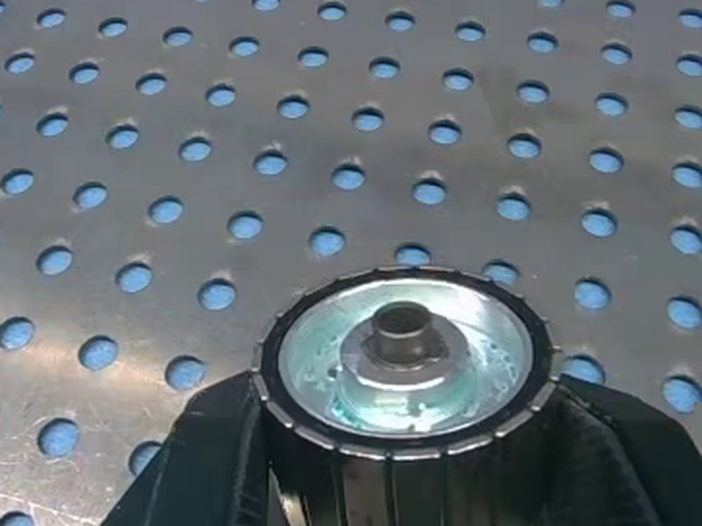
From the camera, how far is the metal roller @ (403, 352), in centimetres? around 9.3 cm
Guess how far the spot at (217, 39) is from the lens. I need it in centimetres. around 18.6 cm
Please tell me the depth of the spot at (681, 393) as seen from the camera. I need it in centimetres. around 13.2 cm
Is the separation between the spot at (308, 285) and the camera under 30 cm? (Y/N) Y
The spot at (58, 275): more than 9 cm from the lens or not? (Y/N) Y
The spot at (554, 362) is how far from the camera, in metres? around 0.092 m
